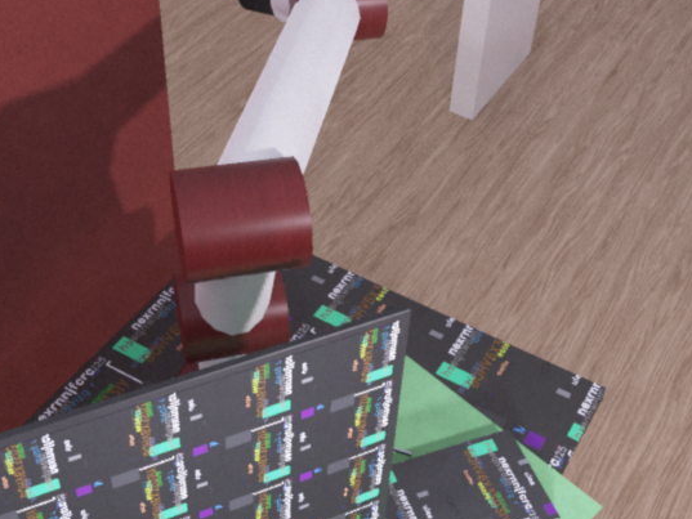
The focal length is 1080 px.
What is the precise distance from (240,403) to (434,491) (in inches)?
17.82

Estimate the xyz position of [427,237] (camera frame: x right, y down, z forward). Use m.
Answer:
(0.192, -0.052, 2.549)

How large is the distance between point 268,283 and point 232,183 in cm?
16.5

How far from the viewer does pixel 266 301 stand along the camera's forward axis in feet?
3.863

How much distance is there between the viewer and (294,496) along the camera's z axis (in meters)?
1.001

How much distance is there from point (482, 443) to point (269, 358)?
1.729 ft

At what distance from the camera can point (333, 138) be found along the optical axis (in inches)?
110.11

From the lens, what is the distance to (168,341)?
1.436m

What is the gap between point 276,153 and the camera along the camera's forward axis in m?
1.058

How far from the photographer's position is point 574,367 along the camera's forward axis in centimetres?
228.3

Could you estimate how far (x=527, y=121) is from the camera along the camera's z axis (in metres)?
2.887

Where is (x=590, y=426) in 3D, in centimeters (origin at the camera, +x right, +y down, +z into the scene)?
(49.7, 34.1, 217.4)

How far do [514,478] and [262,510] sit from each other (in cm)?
39.0

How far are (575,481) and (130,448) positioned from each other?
1404 millimetres

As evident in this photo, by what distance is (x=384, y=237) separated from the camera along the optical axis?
2.543m

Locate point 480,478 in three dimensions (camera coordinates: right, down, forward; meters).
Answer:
(0.158, 0.258, 1.267)

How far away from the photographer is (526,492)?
1.255 metres
